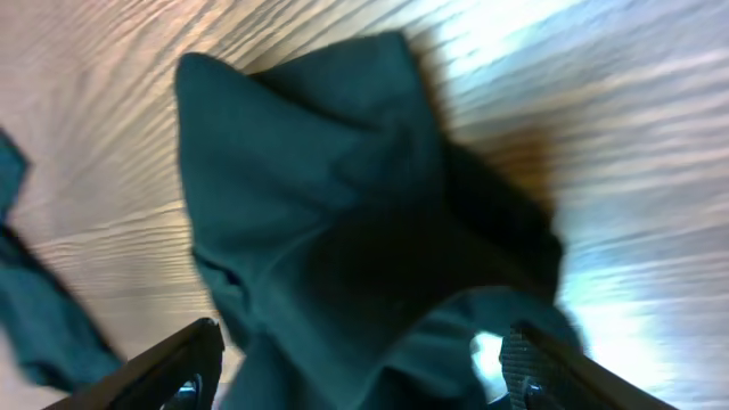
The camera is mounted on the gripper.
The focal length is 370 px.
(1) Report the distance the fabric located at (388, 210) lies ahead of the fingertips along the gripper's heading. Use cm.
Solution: 10.0 centimeters
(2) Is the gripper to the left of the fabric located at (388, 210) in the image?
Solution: yes
